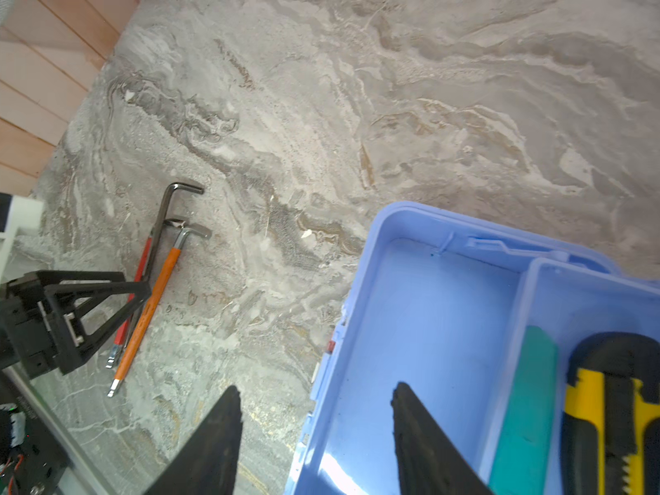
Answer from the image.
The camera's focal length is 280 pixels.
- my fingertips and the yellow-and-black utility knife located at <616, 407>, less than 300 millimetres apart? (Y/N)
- Y
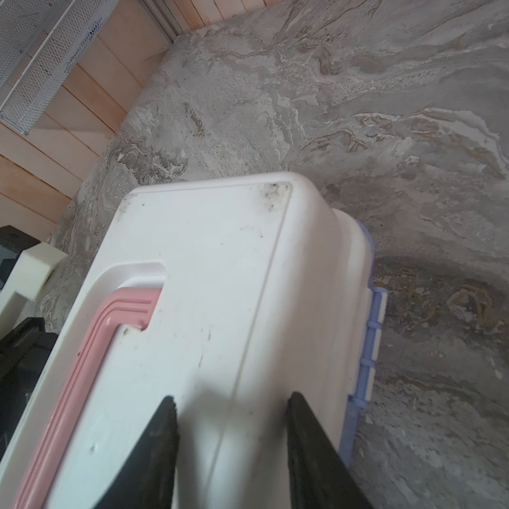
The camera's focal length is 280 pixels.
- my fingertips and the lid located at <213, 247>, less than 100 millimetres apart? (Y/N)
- Y
